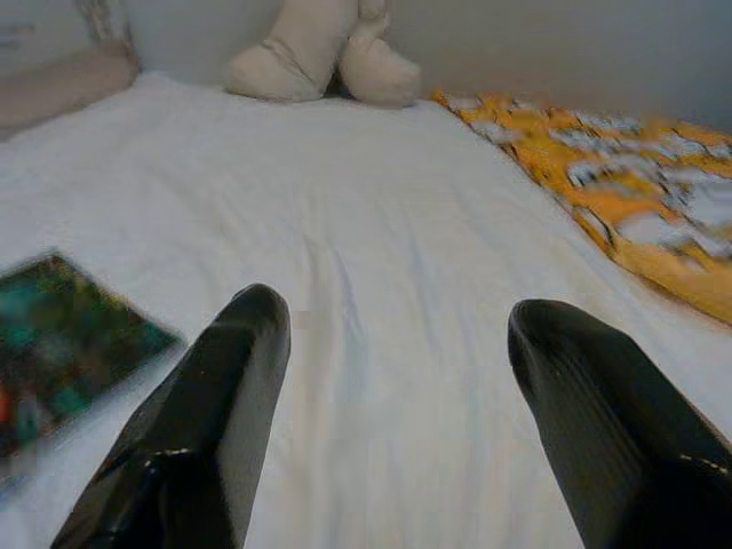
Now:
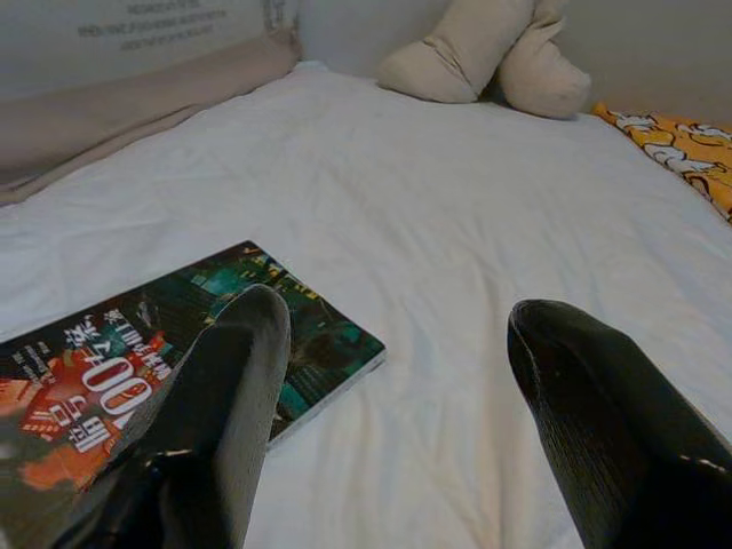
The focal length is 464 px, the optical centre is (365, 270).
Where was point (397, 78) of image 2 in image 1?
[240, 82]
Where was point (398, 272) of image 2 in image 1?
[226, 260]
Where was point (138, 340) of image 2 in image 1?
out of view
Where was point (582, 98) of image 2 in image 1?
[415, 86]
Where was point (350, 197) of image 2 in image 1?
[183, 199]
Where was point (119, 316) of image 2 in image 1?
out of view
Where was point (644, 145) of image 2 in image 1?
[470, 123]
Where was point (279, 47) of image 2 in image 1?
[111, 60]
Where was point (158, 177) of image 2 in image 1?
out of view
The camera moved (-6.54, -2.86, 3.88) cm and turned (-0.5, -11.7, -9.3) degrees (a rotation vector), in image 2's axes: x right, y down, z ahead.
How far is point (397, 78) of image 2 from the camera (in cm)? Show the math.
Match in image 1: (240, 82)
Lens distortion: small
Corrected for the turn = (240, 82) rotated by (0.5, 11.7, 9.3) degrees = (368, 73)
Parallax in x = 368 − 397 = -29 px
Pixels from centre = 368 − 365 = 3 px
Depth = (focal length × move right − pixels from centre × move ahead) ÷ parallax = (464 × (-6.54) − 3 × 3.88) ÷ (-29) = (-3034.56 − 11.64) ÷ (-29) = -3046.2 ÷ (-29) = 105.0 cm
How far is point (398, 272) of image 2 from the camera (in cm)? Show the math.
Match in image 1: (226, 260)
Lens distortion: small
Corrected for the turn = (226, 260) rotated by (0.5, 11.7, 9.3) degrees = (328, 242)
Parallax in x = 328 − 398 = -70 px
Pixels from centre = 328 − 365 = -37 px
Depth = (focal length × move right − pixels from centre × move ahead) ÷ parallax = (464 × (-6.54) − (-37) × 3.88) ÷ (-70) = (-3034.56 − (-143.56)) ÷ (-70) = -2891 ÷ (-70) = 41.3 cm
